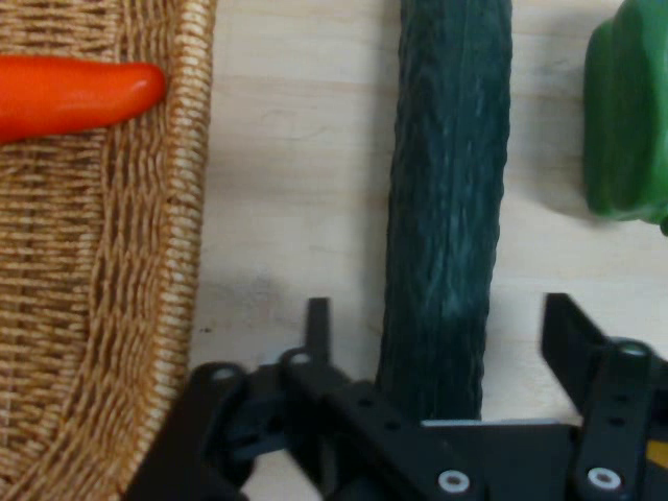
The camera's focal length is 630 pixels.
<question>Please tell me the depth of pixel (x=52, y=273) as seen from the camera. Answer in a sentence.</question>
<answer>It's about 226 millimeters away.</answer>
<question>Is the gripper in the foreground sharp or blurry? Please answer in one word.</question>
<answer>Blurry</answer>
<question>Which one is more in the foreground, pixel (x=495, y=224) or pixel (x=289, y=48)? Answer in a sentence.</question>
<answer>Pixel (x=495, y=224) is closest.</answer>
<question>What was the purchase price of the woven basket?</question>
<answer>The photo cannot show that.</answer>
<question>Estimate the distance that separates pixel (x=52, y=273) and pixel (x=495, y=224). Tell me briefly.</question>
<answer>Looks like 156 millimeters.</answer>
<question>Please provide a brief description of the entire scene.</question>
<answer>A long, dark green cucumber lies on a pale wooden surface, with a black gripper in the foreground. On the left is a woven basket containing a smooth, orange-red, elongated item. Part of a glossy green object, resembling a bell pepper, is visible at the upper right.</answer>
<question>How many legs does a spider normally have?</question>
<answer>A spider normally has eight legs.</answer>
